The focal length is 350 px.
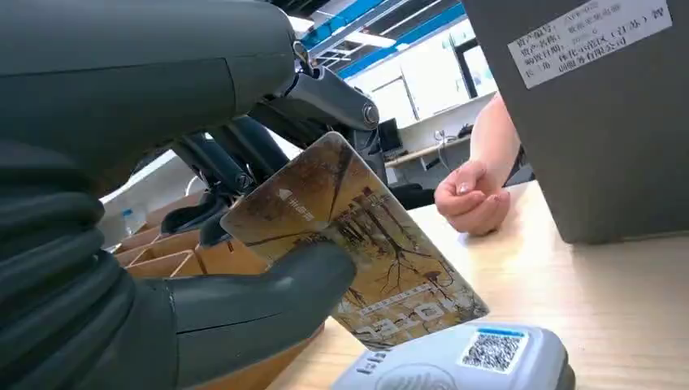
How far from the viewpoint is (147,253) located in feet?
0.931

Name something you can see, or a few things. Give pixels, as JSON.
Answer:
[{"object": "card", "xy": [357, 244]}]

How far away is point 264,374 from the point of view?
0.231 metres
